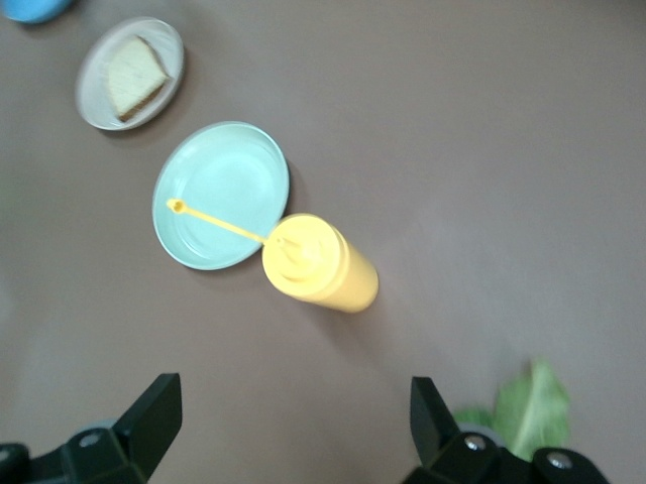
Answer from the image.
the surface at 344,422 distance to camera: 41cm
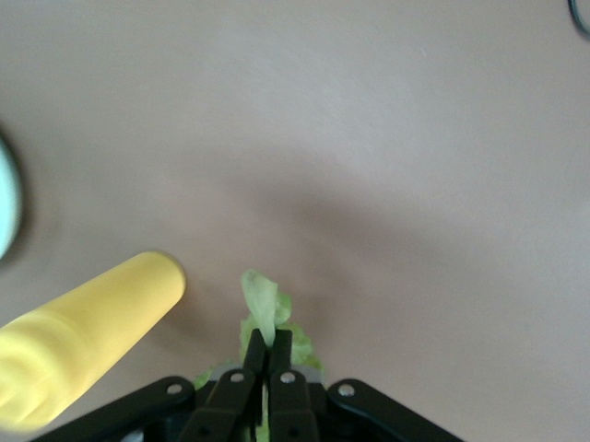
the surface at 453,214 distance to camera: 32cm
